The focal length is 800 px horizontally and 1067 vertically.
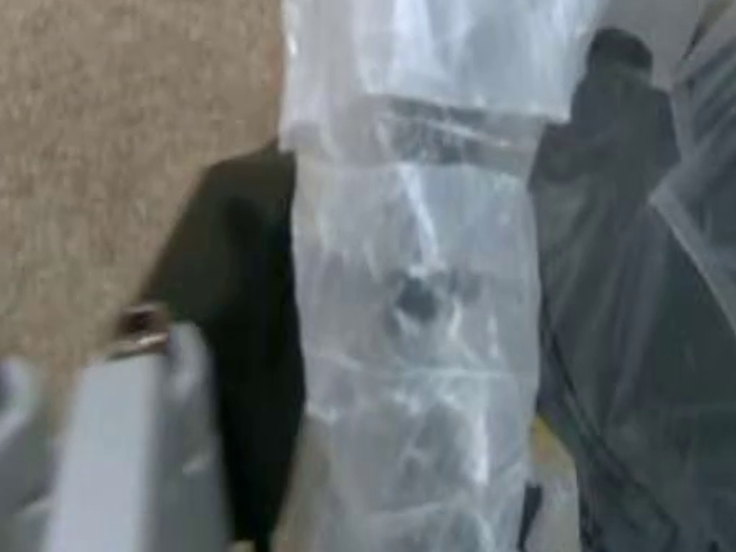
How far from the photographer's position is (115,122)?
0.321m

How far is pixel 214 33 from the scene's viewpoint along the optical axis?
0.323m

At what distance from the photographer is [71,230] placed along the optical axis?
319 mm

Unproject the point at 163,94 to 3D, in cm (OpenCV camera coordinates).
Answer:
(-7.8, -5.4, 32.2)

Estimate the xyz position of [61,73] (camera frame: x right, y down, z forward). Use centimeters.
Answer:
(-11.6, -5.9, 32.1)

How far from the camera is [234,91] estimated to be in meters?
0.323

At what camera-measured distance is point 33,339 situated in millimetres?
318

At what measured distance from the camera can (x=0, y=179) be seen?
31.9 centimetres

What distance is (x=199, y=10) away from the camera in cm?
32.3

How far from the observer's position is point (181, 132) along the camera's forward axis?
32.2 cm

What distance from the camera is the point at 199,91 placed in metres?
0.323
